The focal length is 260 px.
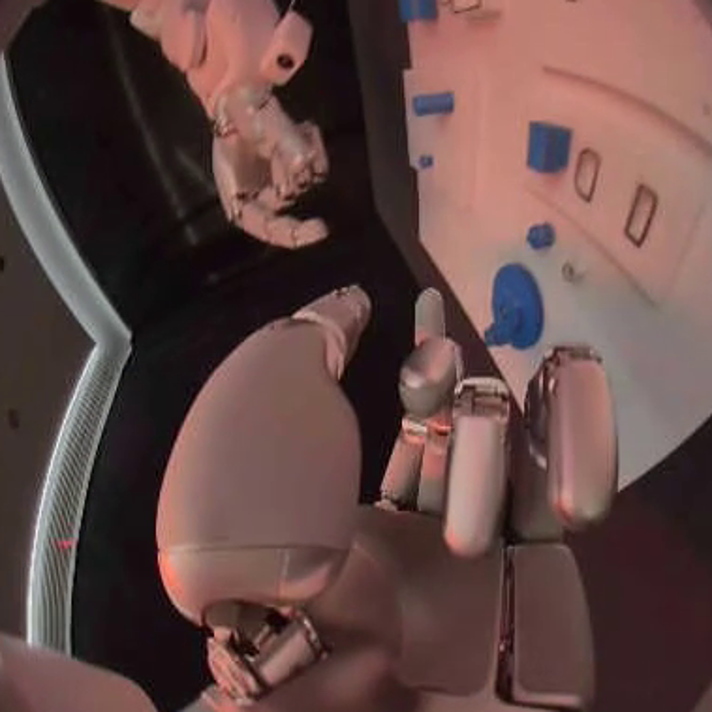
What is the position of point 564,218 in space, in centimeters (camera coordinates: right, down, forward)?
(13.1, -7.1, 11.8)

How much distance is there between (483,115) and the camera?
0.511ft

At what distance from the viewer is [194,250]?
133.5 centimetres

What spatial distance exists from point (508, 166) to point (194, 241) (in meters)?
1.642

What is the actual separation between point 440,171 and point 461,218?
51mm

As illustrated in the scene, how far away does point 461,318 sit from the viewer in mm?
347

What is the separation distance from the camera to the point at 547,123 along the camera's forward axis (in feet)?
0.332

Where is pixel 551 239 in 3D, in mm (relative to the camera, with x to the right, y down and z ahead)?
(133, -65, 135)

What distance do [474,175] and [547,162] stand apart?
117 millimetres

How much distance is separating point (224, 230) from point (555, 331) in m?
1.586

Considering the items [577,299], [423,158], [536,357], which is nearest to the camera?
[577,299]

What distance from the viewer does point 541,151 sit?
0.093 metres

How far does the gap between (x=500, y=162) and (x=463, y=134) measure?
0.054m

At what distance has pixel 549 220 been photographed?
0.133 metres

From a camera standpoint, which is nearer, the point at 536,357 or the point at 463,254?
the point at 536,357

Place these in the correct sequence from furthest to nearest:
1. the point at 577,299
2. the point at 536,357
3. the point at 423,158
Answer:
1. the point at 423,158
2. the point at 536,357
3. the point at 577,299

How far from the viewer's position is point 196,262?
1.362 metres

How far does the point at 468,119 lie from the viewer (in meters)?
0.175

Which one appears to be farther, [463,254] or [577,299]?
[463,254]

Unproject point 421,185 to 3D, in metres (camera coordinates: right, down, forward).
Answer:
(0.096, -0.205, 0.338)

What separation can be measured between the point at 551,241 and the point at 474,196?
0.103m

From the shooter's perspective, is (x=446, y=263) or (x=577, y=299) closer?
(x=577, y=299)

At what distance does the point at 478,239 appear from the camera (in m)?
0.236
